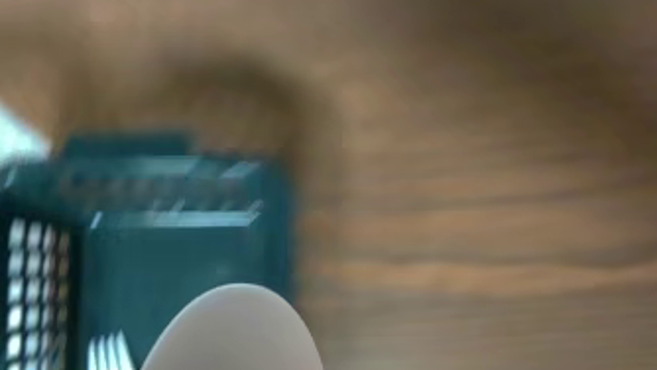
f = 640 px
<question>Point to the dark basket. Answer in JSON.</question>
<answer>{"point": [158, 191]}</answer>
